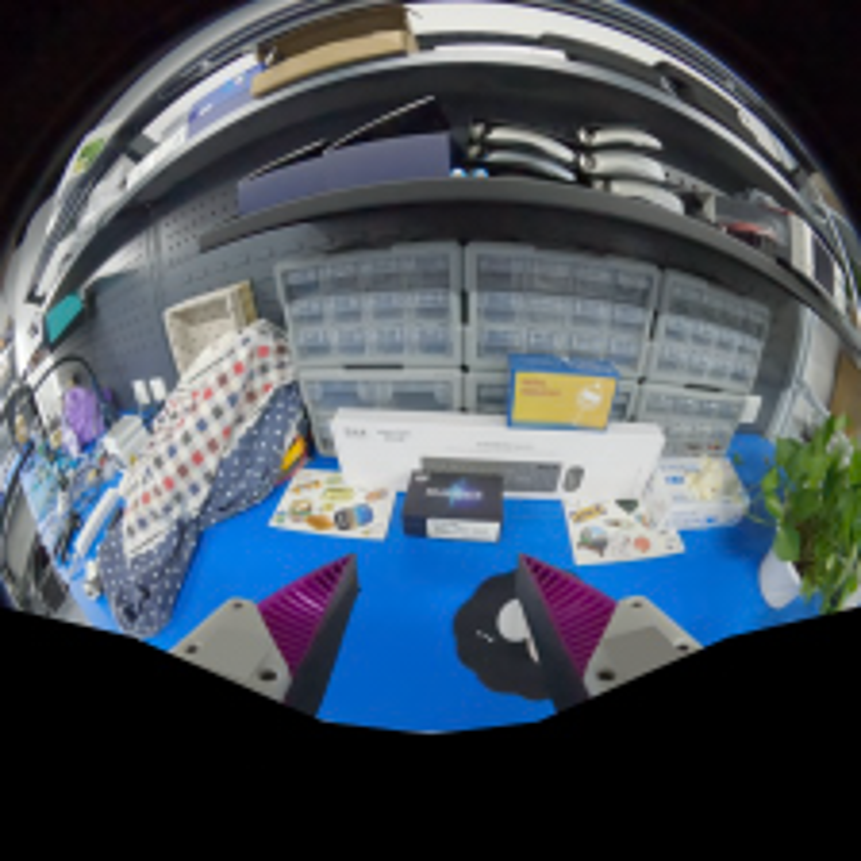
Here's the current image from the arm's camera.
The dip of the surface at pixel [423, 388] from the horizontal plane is 87 deg.
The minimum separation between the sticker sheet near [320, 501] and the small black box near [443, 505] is 3.8 cm.
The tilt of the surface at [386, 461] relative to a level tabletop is 90 deg.
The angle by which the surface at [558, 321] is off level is 88 deg.
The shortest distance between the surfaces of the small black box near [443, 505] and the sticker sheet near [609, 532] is 11.7 cm.
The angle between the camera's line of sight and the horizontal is 35 deg.
